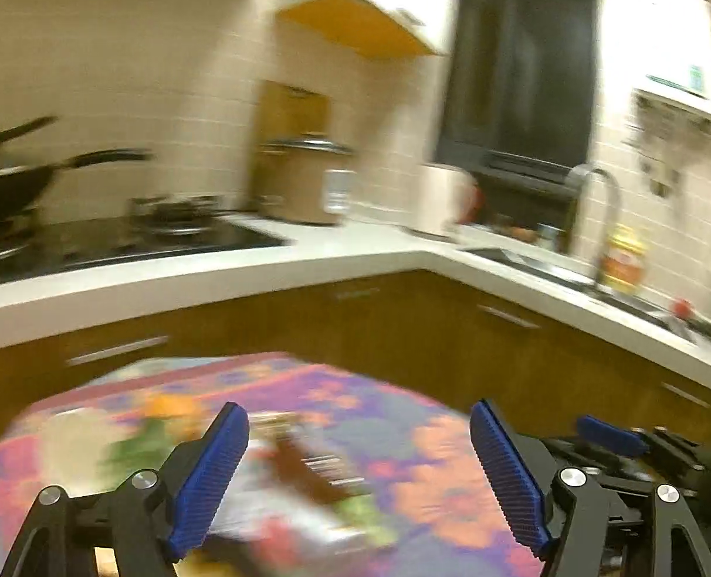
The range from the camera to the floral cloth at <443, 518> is 26.9 cm.
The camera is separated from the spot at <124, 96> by 71.9 cm.
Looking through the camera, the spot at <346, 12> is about 89.2 cm away.
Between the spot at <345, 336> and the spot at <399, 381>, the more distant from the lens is the spot at <399, 381>.
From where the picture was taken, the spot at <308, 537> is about 17.3 cm away.
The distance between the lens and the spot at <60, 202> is 68.4 cm.
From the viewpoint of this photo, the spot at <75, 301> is 33.9 cm away.
